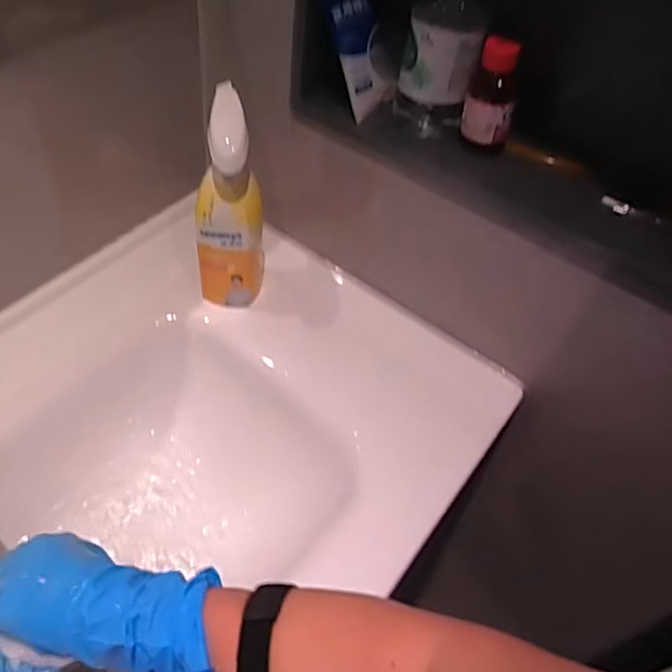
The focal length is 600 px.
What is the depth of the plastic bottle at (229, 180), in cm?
64.0
